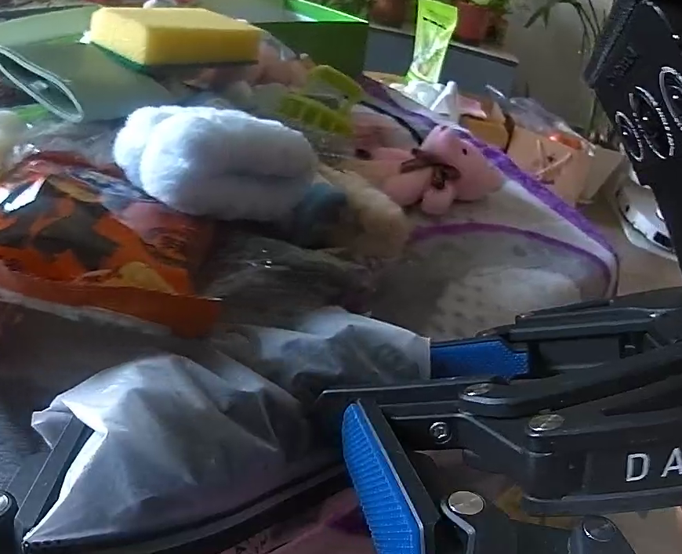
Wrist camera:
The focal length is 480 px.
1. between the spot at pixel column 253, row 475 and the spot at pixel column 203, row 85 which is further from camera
The spot at pixel column 203, row 85, it's more distant.
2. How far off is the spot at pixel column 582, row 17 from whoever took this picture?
Roughly 1.389 m from the viewpoint.
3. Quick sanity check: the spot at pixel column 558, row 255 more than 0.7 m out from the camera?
No
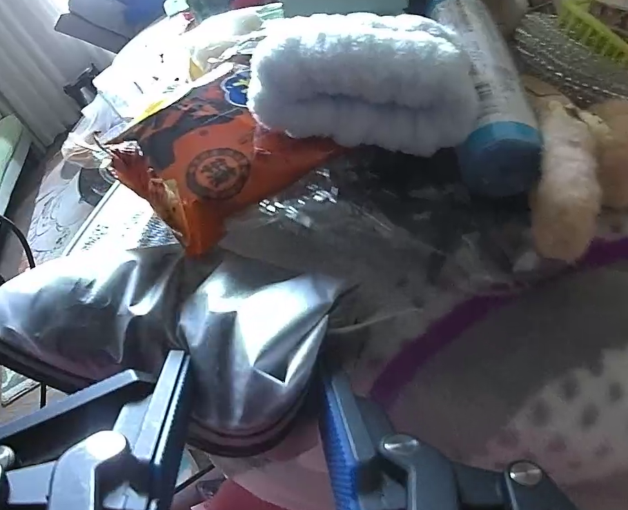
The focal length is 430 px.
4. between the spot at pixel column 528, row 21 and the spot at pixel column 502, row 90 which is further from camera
The spot at pixel column 528, row 21, it's more distant.
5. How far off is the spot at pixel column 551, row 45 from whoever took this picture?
Roughly 0.174 m from the viewpoint.
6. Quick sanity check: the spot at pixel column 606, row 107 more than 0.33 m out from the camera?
No
